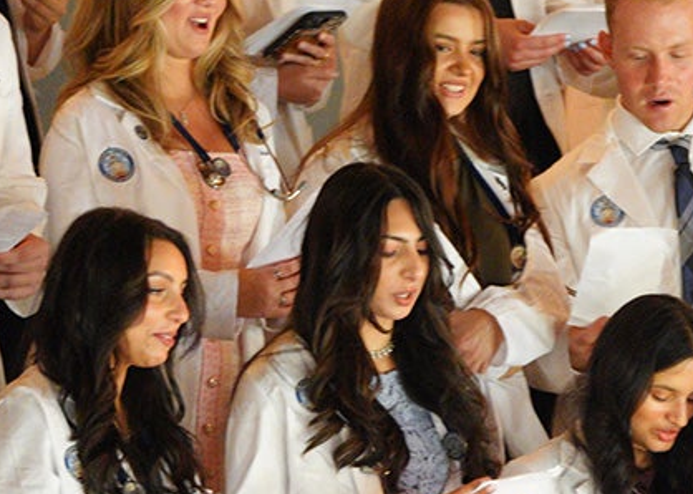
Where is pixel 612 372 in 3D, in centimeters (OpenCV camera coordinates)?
(46, 22, 817)

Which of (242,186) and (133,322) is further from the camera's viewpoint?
(242,186)

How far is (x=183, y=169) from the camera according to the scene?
888cm

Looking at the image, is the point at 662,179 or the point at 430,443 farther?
the point at 662,179

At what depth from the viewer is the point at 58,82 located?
13492 mm

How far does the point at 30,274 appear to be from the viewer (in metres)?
8.34

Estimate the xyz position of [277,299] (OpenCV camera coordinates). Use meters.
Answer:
(-0.13, 0.10, 8.55)

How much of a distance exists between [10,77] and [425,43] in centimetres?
81

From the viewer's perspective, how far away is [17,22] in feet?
32.6

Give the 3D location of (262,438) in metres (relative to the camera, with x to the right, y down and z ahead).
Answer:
(-0.14, 0.32, 7.80)

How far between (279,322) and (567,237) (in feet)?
3.48

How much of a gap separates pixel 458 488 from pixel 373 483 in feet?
0.64

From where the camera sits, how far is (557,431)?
372 inches

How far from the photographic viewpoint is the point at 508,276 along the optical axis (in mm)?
9215

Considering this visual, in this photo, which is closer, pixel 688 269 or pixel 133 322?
pixel 133 322

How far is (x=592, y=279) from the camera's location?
881 centimetres

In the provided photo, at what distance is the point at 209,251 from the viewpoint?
8874mm

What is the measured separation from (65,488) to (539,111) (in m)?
3.39

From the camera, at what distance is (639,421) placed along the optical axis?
26.7ft

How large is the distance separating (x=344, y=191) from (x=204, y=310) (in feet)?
1.98

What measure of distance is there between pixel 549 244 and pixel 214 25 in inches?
37.9
